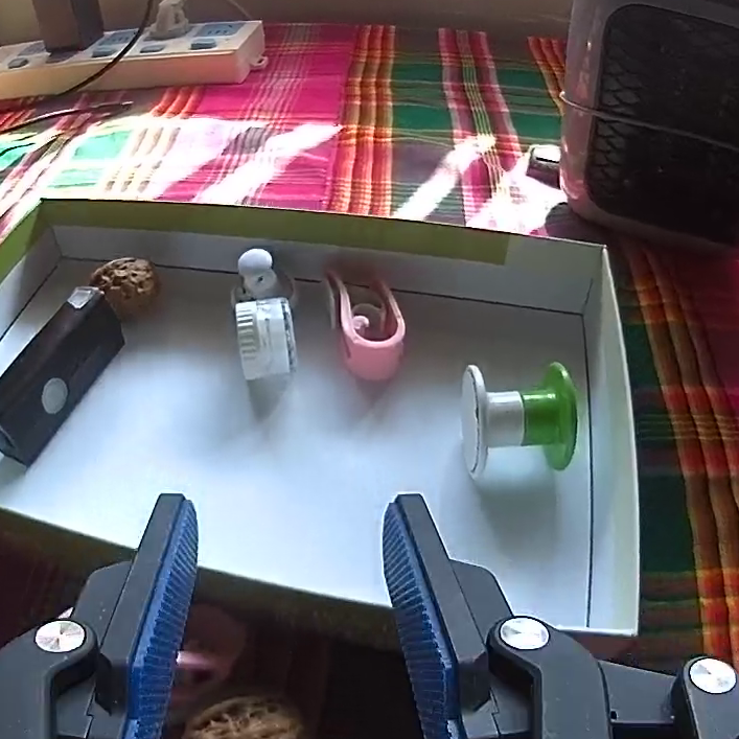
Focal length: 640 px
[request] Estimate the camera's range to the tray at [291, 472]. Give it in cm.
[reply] 20.6 centimetres
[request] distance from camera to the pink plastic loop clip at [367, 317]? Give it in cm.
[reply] 23.3 centimetres
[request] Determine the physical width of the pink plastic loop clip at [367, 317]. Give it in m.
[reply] 0.025 metres
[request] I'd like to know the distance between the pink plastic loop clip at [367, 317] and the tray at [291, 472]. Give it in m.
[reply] 0.065 metres
